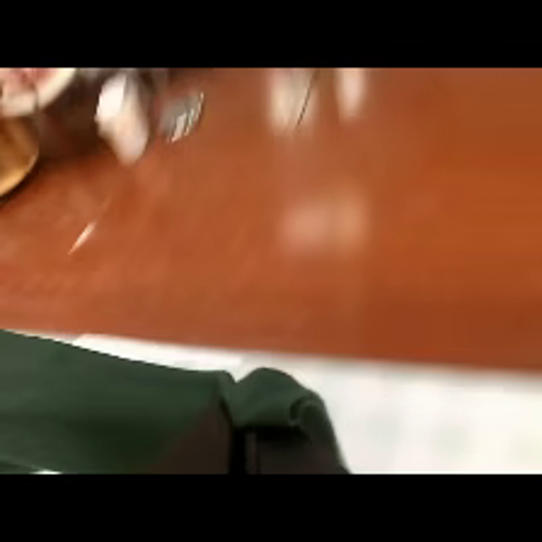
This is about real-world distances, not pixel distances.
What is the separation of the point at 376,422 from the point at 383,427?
0.011 metres

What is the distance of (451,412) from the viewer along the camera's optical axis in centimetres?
65.6

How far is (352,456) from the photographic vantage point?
663 millimetres

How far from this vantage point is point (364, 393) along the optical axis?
0.704m

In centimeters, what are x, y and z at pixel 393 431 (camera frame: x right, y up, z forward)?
(18.9, -15.7, 66.4)

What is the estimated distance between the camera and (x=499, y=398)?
0.648 metres

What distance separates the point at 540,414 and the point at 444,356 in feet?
0.444

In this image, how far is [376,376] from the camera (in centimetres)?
71.2

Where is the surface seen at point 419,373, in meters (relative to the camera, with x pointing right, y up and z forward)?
(0.232, -0.092, 0.698)

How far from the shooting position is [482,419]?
639 mm

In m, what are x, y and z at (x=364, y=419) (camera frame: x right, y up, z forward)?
(0.159, -0.147, 0.684)

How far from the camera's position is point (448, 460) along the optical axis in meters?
0.626

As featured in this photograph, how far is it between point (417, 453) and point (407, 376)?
0.100 metres

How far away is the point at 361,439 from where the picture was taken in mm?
671

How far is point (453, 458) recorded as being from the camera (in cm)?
62.6
